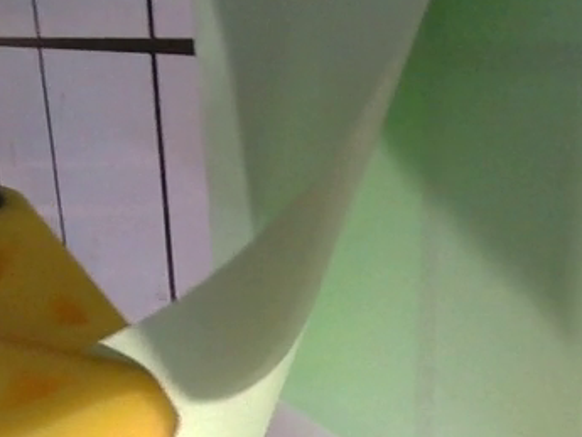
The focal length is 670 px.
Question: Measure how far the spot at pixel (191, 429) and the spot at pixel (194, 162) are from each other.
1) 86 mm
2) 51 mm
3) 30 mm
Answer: 1)

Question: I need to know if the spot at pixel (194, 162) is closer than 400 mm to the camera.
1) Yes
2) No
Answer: 1)

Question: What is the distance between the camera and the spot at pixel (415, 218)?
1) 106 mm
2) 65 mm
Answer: 1)

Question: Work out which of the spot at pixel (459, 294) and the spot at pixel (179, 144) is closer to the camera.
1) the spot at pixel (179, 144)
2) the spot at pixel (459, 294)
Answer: 2)

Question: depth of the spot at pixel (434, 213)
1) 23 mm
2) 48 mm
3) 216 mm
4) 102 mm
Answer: 4)

